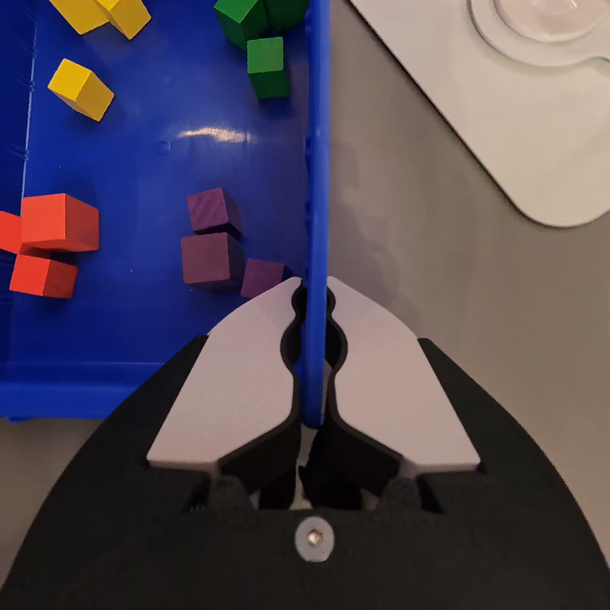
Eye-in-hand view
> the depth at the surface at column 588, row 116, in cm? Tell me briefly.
The distance from the camera to the surface at column 588, row 116 is 17.6 centimetres.
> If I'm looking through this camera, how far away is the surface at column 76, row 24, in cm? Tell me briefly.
Looking through the camera, the surface at column 76, row 24 is about 21.5 centimetres away.
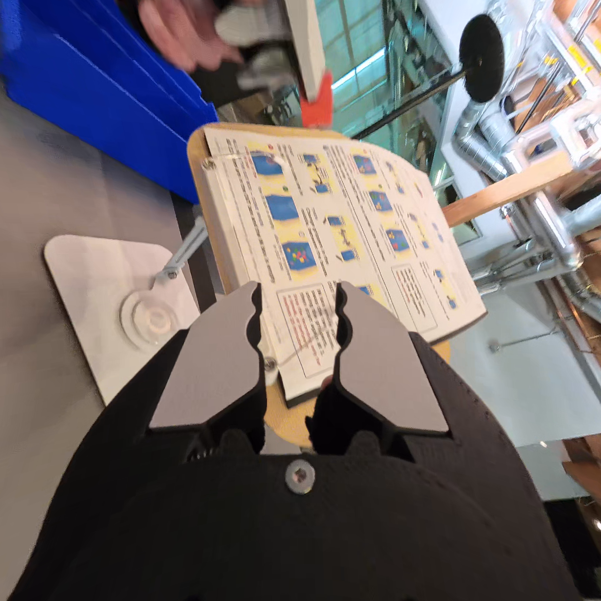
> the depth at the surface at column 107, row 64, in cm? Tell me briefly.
The distance from the camera to the surface at column 107, row 64 is 41.3 centimetres.
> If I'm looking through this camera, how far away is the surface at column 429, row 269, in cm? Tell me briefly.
Looking through the camera, the surface at column 429, row 269 is about 33.3 centimetres away.
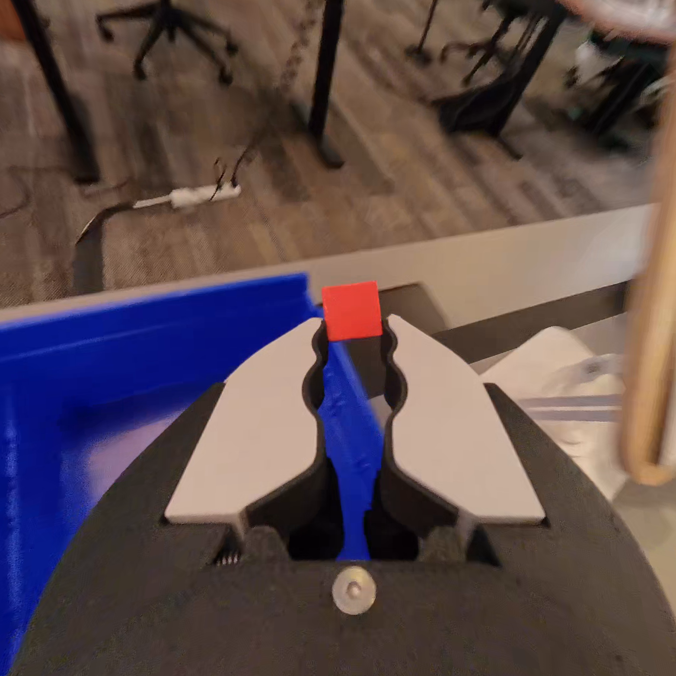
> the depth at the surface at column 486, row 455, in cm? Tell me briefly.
The distance from the camera to the surface at column 486, row 455 is 7.1 centimetres.
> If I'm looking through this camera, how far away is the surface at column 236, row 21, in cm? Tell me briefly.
Looking through the camera, the surface at column 236, row 21 is about 238.4 centimetres away.
